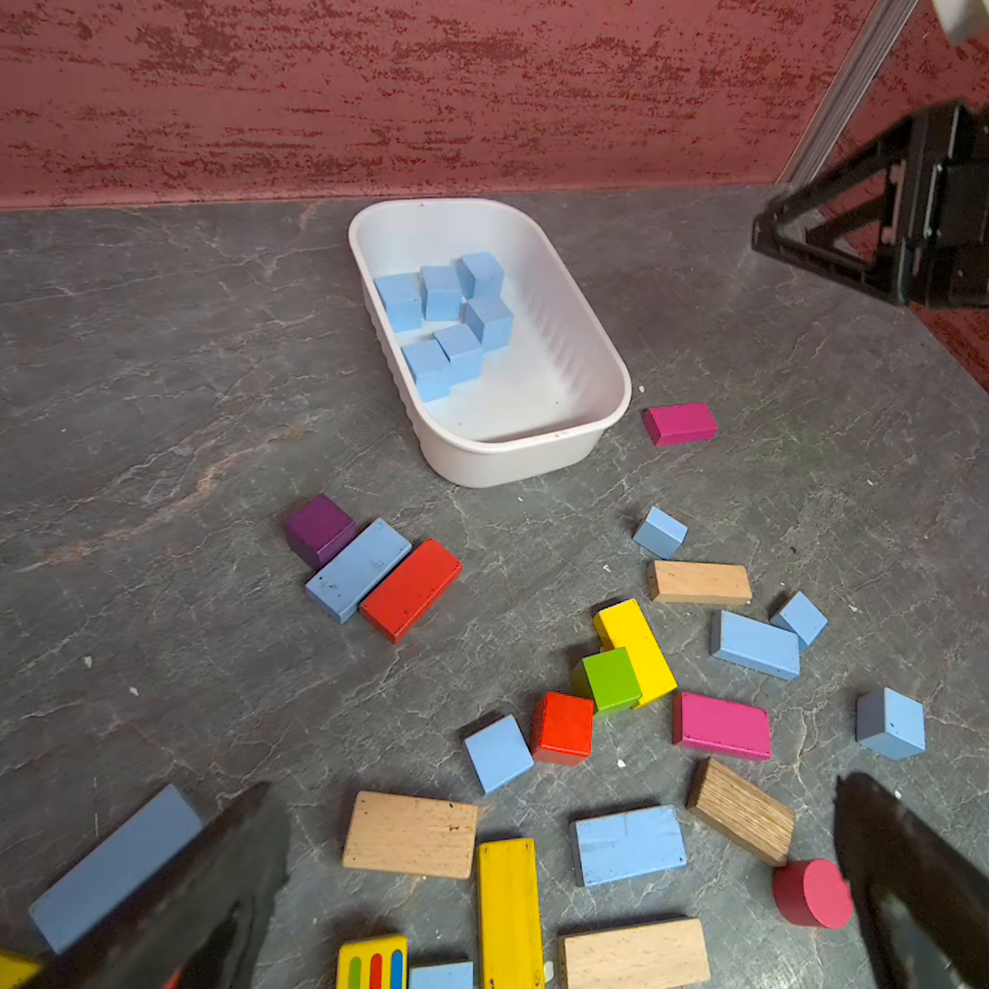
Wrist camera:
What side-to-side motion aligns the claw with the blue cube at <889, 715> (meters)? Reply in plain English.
About 0.217 metres right, I think.
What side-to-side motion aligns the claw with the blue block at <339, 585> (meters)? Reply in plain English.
About 0.133 metres left, I think.
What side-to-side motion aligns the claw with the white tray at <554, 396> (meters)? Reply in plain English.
About 0.006 metres left, I think.
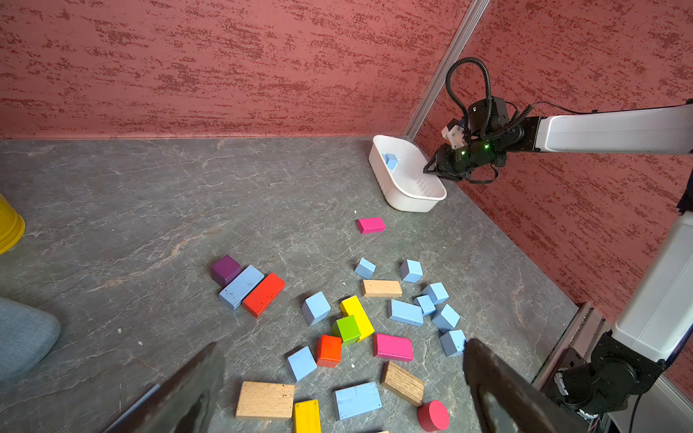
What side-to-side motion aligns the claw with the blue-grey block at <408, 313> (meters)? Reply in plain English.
About 0.112 metres right, I think.
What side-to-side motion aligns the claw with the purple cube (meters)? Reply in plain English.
About 0.168 metres left, I think.
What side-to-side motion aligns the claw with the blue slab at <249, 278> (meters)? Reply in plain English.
About 0.143 metres left, I think.
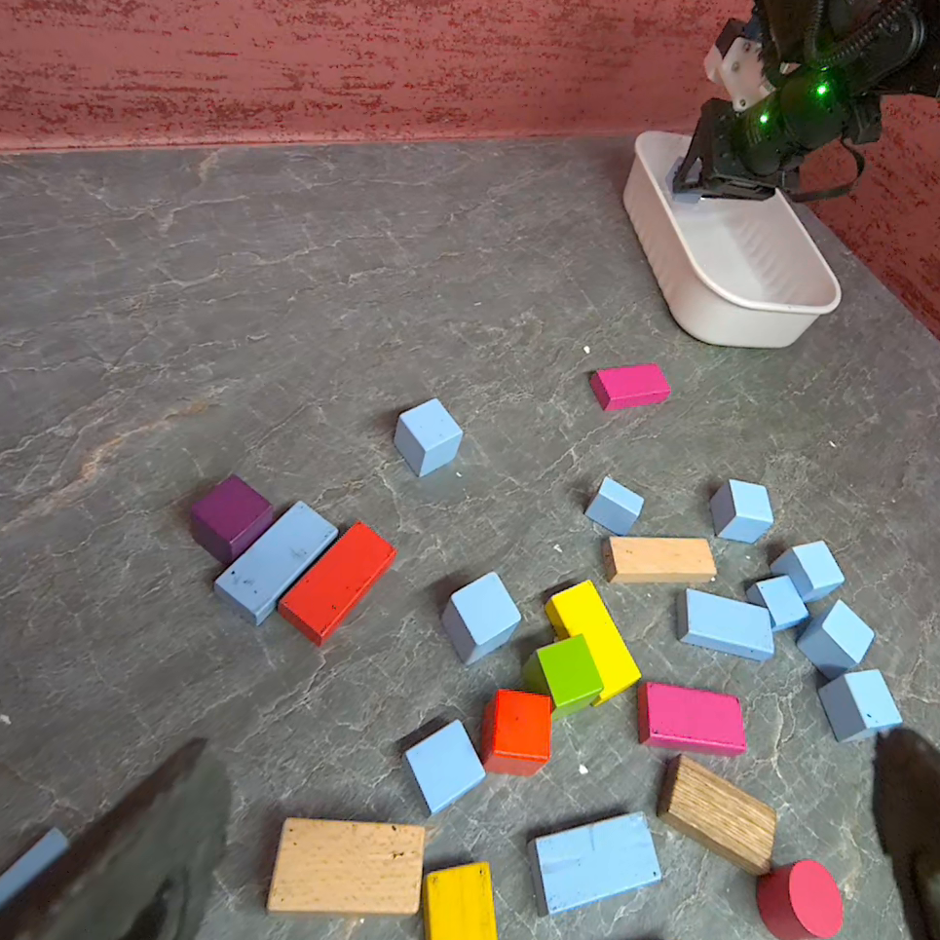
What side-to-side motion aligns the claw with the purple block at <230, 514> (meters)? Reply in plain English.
About 0.168 metres left, I think.
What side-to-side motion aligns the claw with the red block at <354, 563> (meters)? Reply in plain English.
About 0.109 metres left, I think.
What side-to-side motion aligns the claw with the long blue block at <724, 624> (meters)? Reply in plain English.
About 0.110 metres right, I think.
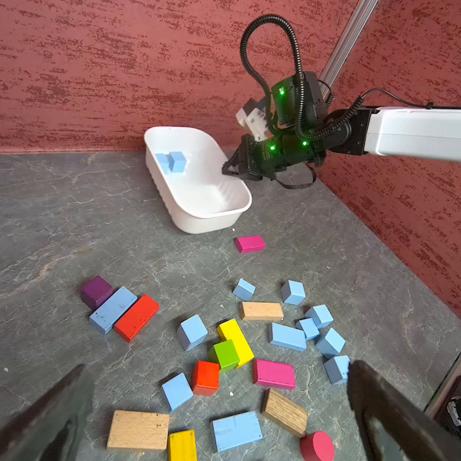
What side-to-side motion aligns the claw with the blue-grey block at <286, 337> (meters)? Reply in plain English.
About 0.107 metres right, I think.
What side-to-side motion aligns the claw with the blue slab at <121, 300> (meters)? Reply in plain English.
About 0.141 metres left, I think.
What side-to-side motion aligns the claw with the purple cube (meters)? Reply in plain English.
About 0.168 metres left, I think.
